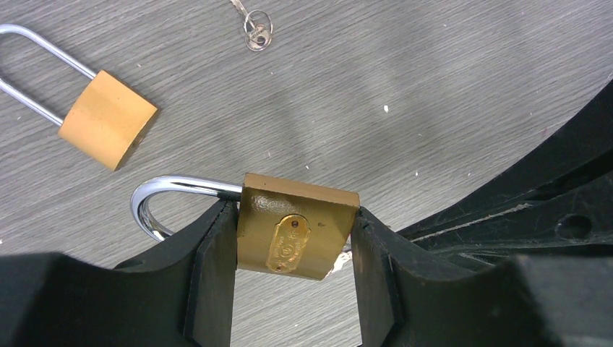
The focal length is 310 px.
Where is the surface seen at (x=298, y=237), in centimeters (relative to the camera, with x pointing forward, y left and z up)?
(14.2, 0.3, -2.9)

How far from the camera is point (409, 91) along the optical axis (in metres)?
0.257

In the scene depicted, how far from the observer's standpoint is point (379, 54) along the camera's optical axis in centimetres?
24.9

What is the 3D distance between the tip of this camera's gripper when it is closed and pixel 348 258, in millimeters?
138

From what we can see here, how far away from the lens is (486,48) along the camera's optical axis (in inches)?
10.24

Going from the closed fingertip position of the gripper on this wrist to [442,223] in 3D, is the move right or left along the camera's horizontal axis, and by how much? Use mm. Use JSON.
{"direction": "right", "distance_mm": 65}

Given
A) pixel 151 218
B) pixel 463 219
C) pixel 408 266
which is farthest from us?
pixel 151 218

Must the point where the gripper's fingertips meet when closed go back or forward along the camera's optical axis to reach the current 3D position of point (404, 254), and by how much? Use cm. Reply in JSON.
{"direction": "back", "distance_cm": 6.2}

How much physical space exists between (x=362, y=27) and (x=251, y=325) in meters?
0.265

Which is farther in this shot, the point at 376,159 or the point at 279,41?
the point at 376,159

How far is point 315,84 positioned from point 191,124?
0.330ft

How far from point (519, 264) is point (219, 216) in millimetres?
101

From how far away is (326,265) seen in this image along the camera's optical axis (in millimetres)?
153

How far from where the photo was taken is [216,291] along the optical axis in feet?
0.327

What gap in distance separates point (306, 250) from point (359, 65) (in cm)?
16.5

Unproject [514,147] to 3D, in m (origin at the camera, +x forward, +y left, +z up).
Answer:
(0.277, -0.186, 0.024)

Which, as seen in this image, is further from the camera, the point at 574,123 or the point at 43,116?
the point at 43,116

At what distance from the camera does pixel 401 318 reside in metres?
0.076

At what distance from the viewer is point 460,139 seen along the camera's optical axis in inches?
10.60

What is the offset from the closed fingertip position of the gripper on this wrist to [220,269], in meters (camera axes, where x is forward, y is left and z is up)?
(-0.045, 0.026, -0.014)

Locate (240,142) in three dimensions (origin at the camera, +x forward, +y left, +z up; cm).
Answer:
(24.5, 5.2, 2.5)

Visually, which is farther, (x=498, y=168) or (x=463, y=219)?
(x=498, y=168)

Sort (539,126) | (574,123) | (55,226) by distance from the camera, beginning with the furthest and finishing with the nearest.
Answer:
(539,126), (55,226), (574,123)

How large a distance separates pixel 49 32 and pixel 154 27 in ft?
0.230

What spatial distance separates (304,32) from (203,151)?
4.75 inches

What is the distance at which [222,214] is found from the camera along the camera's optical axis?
12.2 cm

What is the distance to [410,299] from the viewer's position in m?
0.070
